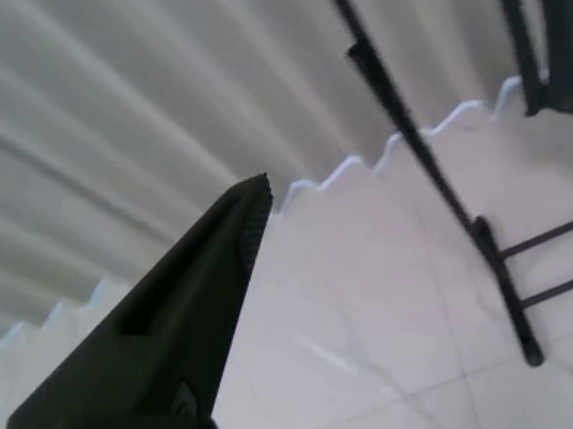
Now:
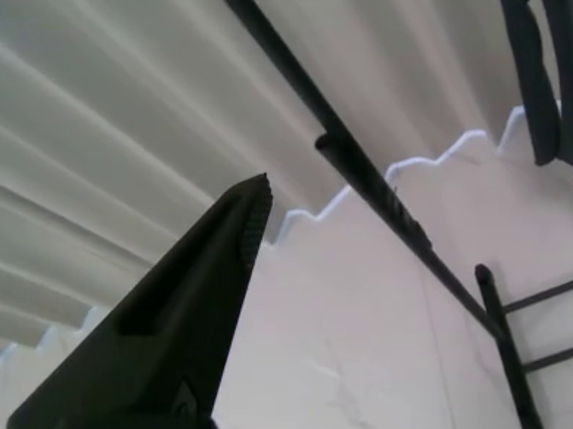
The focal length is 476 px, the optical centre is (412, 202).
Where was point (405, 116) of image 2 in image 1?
[404, 85]
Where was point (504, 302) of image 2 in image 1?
[502, 248]
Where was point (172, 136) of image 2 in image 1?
[186, 102]
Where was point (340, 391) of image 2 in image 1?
[350, 339]
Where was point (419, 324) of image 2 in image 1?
[423, 274]
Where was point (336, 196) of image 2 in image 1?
[338, 167]
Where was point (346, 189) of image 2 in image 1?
[348, 160]
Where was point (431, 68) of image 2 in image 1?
[429, 38]
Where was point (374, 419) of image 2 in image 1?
[383, 360]
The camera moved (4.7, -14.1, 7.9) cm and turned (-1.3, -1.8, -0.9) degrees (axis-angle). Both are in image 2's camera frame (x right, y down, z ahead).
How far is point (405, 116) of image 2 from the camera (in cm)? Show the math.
Match in image 1: (404, 85)
Lens distortion: small
Corrected for the turn = (404, 85) rotated by (1.3, 1.8, 0.9) degrees = (421, 73)
Disparity in y = 73 - 116 = -43 px
Pixels from centre = 73 - 202 = -129 px
Depth = (focal length × move down - pixels from centre × move ahead) / disparity = (476 × (-14.1) - (-129) × 7.9) / (-43) = (-6711.6 - (-1019.1)) / (-43) = -5692.5 / (-43) = 132.4 cm
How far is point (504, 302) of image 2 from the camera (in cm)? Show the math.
Match in image 1: (502, 248)
Lens distortion: small
Corrected for the turn = (502, 248) rotated by (1.3, 1.8, 0.9) degrees = (517, 239)
Disparity in y = 239 - 302 = -63 px
Pixels from centre = 239 - 202 = 37 px
Depth = (focal length × move down - pixels from centre × move ahead) / disparity = (476 × (-14.1) - 37 × 7.9) / (-63) = (-6711.6 - 292.3) / (-63) = -7003.9 / (-63) = 111.2 cm
